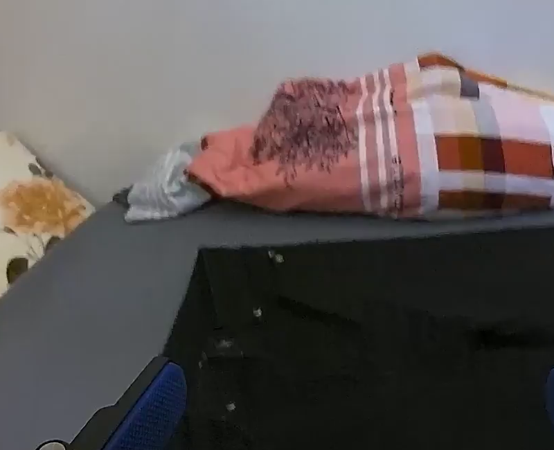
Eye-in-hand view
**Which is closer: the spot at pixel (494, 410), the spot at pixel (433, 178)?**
The spot at pixel (494, 410) is closest.

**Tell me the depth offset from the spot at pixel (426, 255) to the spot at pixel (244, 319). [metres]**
I'd say -0.058 metres.

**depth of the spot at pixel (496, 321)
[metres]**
The depth is 0.301 metres.

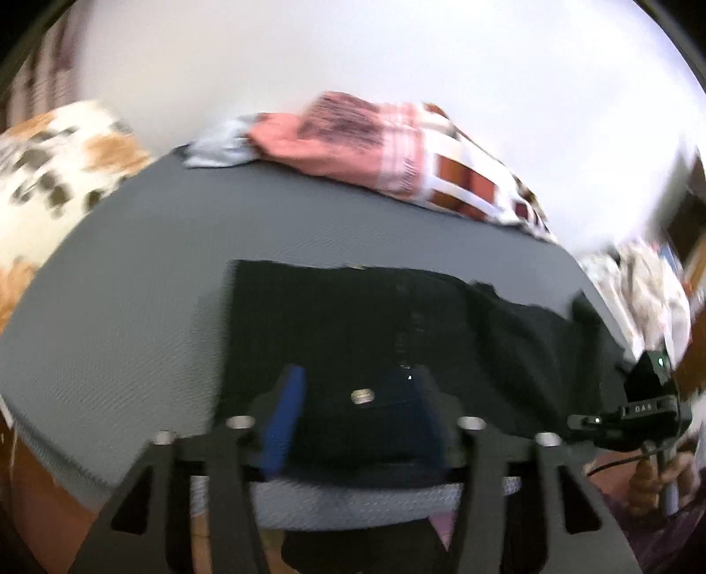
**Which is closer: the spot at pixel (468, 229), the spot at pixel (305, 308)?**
The spot at pixel (305, 308) is closest.

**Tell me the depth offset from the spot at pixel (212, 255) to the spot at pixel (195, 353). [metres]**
I'd say -0.077 metres.

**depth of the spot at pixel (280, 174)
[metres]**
The depth is 0.439 metres.

